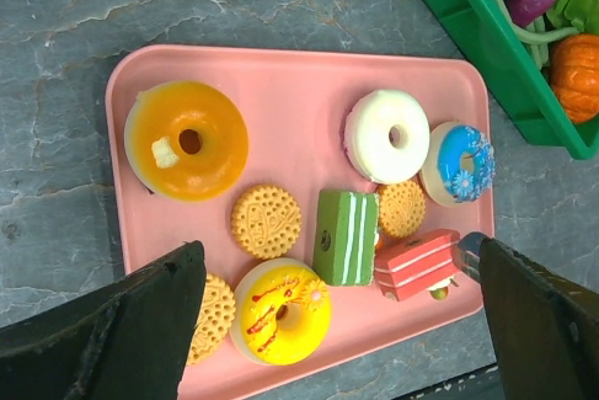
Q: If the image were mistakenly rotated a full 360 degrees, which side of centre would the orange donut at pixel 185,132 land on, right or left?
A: Left
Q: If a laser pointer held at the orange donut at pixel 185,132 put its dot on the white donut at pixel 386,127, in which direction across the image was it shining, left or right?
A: Right
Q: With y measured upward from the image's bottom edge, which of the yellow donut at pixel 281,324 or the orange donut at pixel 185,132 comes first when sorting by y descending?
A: The orange donut
